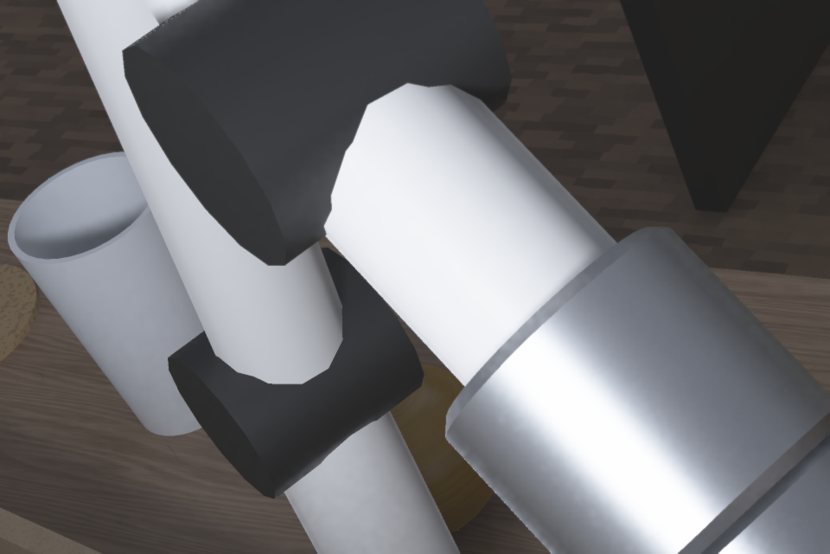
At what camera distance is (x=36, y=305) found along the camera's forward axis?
3.748 ft

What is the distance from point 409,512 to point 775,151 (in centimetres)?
187.8

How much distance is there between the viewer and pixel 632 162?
267.5cm

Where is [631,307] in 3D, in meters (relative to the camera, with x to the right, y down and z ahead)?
(0.041, 0.006, 0.457)

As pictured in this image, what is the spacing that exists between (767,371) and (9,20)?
3.071 metres

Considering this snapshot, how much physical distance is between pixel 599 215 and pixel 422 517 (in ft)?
6.095

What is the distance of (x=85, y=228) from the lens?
1.026 metres

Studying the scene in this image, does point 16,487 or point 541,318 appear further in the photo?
point 16,487

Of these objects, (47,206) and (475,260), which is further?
(47,206)

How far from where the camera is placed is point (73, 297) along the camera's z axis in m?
0.978

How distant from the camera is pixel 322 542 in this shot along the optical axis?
778 millimetres

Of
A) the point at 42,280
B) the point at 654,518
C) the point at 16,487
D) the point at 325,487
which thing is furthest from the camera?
the point at 16,487

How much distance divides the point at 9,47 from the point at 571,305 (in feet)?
9.846

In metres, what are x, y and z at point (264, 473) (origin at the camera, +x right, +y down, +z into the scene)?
(-0.046, 0.059, 0.734)

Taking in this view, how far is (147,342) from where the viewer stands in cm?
99.6

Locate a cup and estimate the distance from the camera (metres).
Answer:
[111, 281], 0.971 metres

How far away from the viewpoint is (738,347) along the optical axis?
460 mm

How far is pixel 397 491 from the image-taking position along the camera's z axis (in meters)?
0.769
